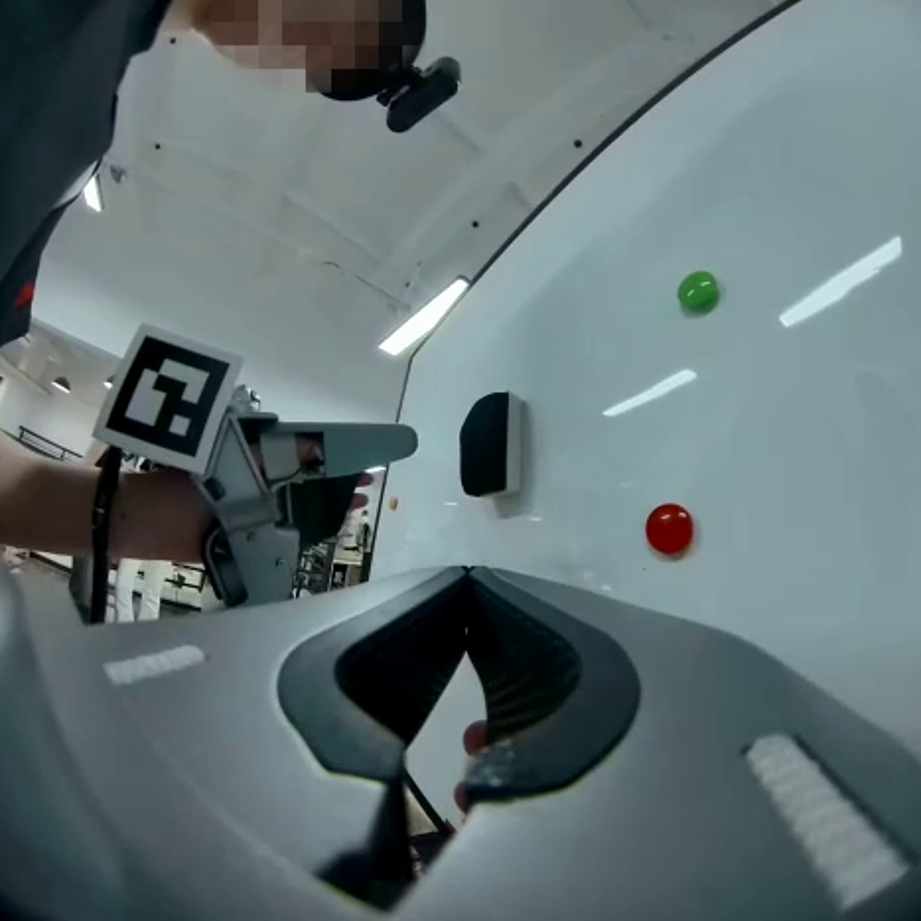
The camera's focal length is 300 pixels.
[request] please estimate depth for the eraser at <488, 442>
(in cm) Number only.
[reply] 30
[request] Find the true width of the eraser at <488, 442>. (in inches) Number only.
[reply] 3
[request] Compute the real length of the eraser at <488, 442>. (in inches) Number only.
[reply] 4
